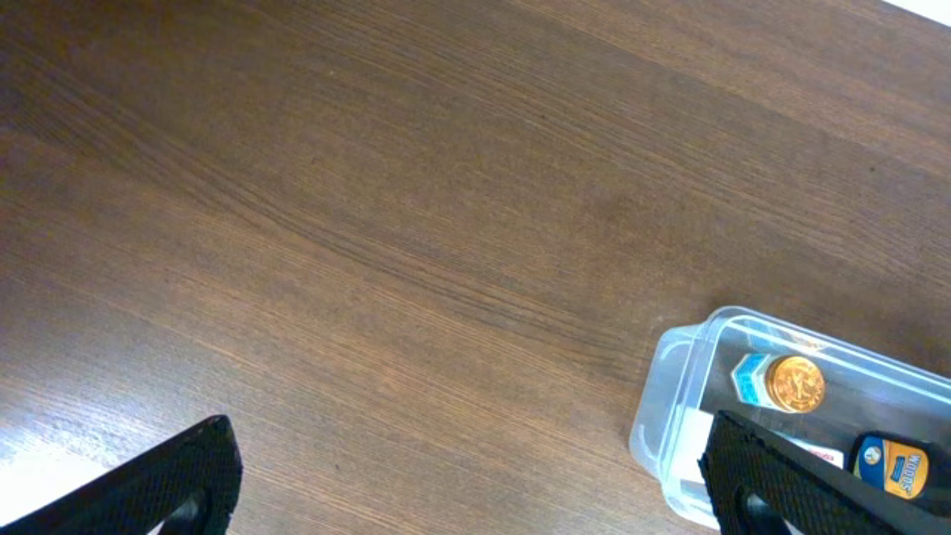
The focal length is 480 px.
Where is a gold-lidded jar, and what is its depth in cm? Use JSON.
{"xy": [794, 373], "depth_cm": 34.0}
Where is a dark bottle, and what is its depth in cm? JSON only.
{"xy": [899, 462], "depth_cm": 36.2}
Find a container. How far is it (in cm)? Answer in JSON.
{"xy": [691, 357], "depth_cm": 30.5}
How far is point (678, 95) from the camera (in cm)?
42.9
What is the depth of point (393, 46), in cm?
42.4
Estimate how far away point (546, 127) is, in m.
0.420
